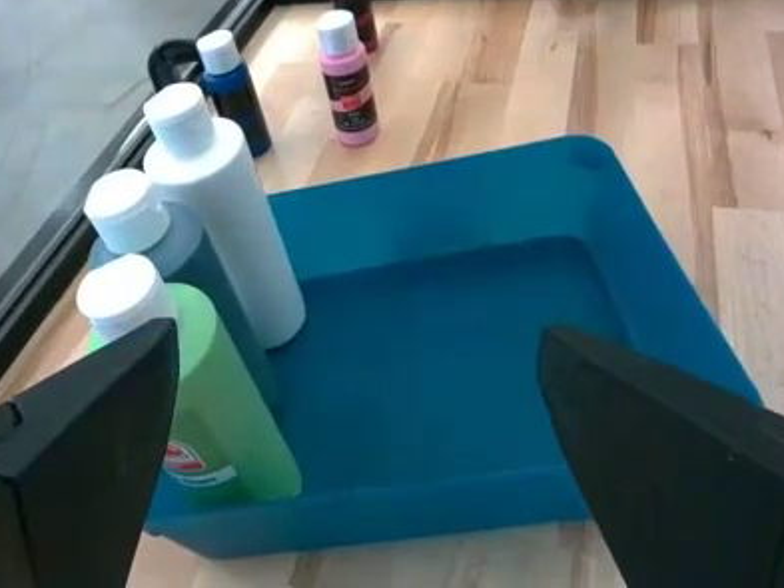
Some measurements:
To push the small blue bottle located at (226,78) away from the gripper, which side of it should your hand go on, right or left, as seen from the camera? Right.
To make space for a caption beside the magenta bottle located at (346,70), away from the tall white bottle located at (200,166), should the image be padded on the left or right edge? Right.
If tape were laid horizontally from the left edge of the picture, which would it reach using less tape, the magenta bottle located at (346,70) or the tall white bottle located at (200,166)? The tall white bottle.
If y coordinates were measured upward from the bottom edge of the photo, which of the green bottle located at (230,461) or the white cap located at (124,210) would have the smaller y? The green bottle.
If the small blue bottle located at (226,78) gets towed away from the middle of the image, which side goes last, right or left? Right.
